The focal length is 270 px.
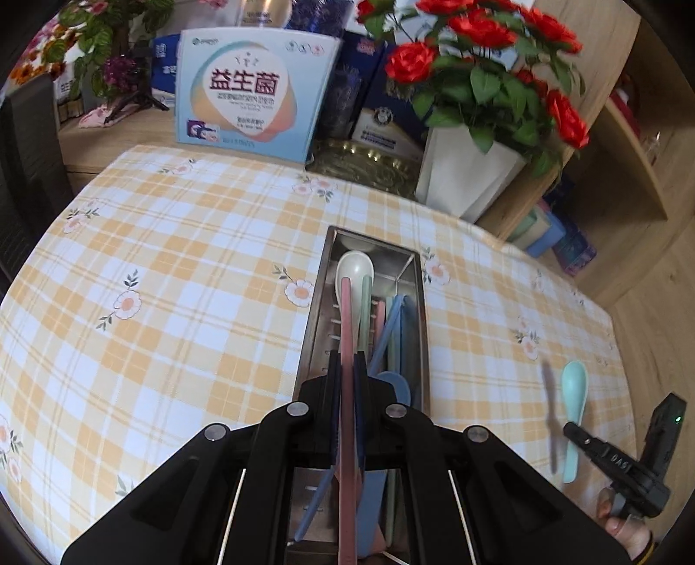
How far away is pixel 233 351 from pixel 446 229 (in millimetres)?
338

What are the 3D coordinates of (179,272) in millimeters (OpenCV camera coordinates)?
(-157, -15, 217)

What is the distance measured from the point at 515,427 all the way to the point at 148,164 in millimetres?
604

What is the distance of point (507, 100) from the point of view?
0.179 metres

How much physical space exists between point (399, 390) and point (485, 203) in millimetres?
349

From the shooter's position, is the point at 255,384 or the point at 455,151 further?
the point at 455,151

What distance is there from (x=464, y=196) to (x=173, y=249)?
1.328 ft

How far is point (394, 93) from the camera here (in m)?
0.459

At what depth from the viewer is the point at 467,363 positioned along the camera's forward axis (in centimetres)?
25.6

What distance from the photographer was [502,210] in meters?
0.394

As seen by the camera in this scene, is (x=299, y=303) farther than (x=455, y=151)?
No

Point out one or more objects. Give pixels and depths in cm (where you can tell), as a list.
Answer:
- steel utensil tray [316, 313]: 19.2 cm
- pink chopstick [346, 313]
- white spoon [354, 271]
- gold dish [360, 160]: 50.7 cm
- blue spoon [402, 390]
- blue-white box [252, 95]: 33.3 cm

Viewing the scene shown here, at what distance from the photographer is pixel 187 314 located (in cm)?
19.8

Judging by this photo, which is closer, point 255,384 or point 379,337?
point 255,384

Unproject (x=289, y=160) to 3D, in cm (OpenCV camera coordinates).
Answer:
(-10.0, -23.0, 43.1)

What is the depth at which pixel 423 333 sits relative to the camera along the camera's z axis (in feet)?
0.693

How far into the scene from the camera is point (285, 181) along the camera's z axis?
34.6cm

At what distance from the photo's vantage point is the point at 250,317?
0.216 m
